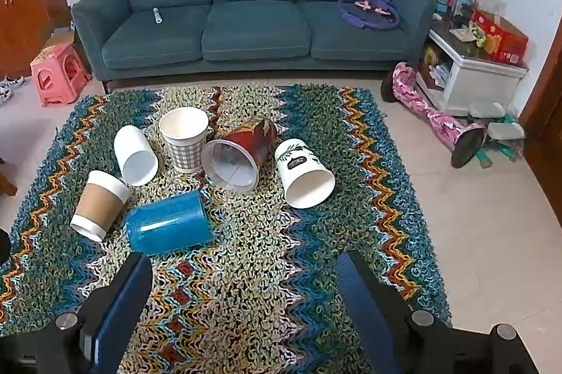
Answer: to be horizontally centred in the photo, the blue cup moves right.
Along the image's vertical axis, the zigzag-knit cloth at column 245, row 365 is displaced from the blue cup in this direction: down.
